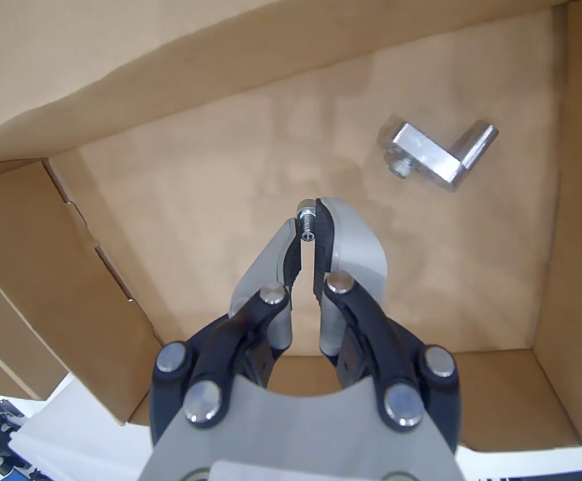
The distance between the camera and the surface at (210,63) comes out to nine centimetres.
From the lens, the surface at (377,324) is about eight centimetres away.
The surface at (320,134) lies at roughly fourteen centimetres from the camera.
The vector from the surface at (87,364) to the surface at (320,134) has a length of twenty-three centimetres.
